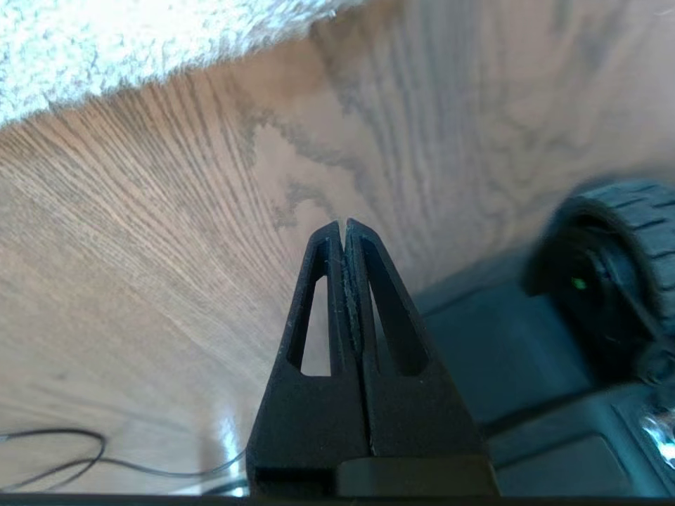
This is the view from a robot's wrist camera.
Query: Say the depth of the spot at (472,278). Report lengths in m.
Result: 0.516 m
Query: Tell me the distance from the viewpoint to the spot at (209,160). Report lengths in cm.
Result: 27.2 cm
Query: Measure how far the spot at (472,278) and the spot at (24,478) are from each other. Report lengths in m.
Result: 0.766 m
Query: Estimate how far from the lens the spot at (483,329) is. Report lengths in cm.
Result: 42.1 cm
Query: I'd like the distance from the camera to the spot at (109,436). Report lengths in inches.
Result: 24.8 in
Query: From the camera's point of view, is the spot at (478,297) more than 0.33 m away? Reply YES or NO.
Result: YES
